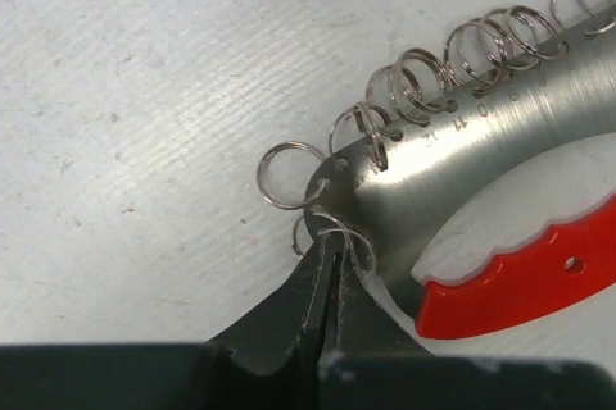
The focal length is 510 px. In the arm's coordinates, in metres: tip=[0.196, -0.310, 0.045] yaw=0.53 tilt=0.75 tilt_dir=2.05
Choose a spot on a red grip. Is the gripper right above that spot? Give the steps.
Red grip: pixel (579, 256)
Spot straight below the gripper: (333, 240)
Gap right in the picture ~ 0.087 m
Gap up in the picture ~ -0.007 m
Picture right, in the arm's axes = (cos(yaw), sin(yaw)) = (cos(0.53), sin(0.53)) = (0.863, 0.506)
Picture up, in the arm's axes = (-sin(yaw), cos(yaw)) = (-0.506, 0.863)
Move = gap right * picture right + gap up * picture up = 0.087 * (0.863, 0.506) + (-0.007) * (-0.506, 0.863) = (0.079, 0.038) m
Goal = tip + move = (0.196, -0.310) + (0.079, 0.038) = (0.275, -0.272) m
Distance to move = sqrt(0.079**2 + 0.038**2) = 0.088 m
Lined up (within 0.02 m)? 0.088 >= 0.02, so no
